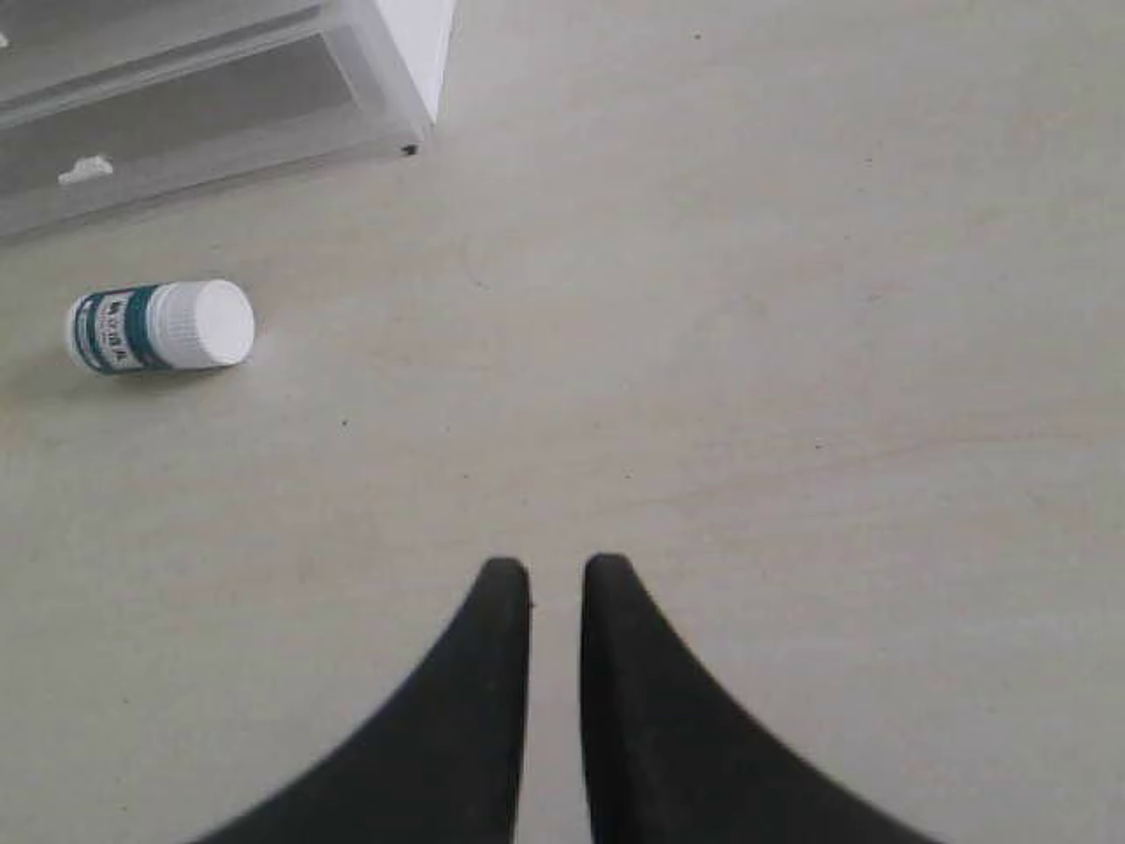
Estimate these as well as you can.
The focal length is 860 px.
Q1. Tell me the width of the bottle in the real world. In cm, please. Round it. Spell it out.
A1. Four centimetres

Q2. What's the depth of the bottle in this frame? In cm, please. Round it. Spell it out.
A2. Thirty-five centimetres

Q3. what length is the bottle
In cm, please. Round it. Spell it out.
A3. Eight centimetres

